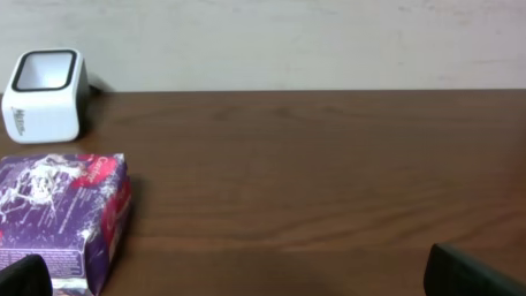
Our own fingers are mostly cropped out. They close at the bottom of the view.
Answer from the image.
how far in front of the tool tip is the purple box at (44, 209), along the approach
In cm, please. Roughly 16.0 centimetres.
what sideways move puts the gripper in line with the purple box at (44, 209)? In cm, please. From here, 13.9 centimetres to the left.
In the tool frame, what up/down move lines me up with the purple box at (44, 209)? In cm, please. The gripper should go 8.5 centimetres down.
